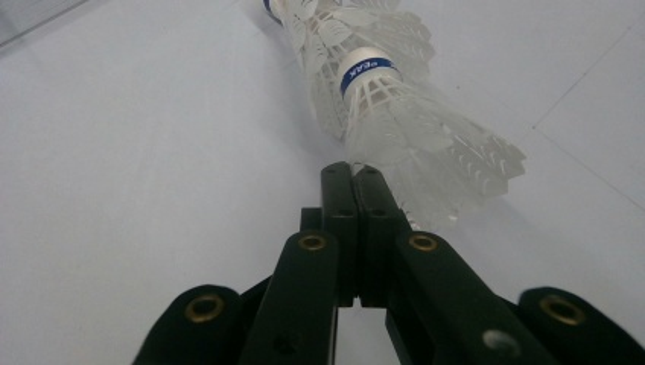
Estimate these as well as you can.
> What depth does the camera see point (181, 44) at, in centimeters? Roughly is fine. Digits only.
20
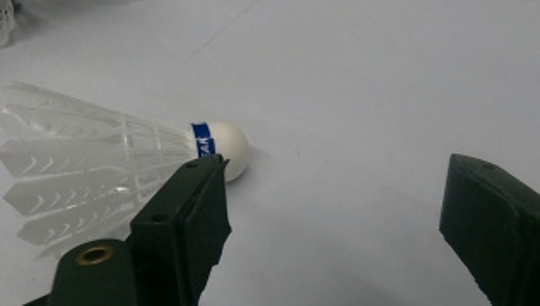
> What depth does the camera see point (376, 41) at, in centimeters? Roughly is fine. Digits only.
22
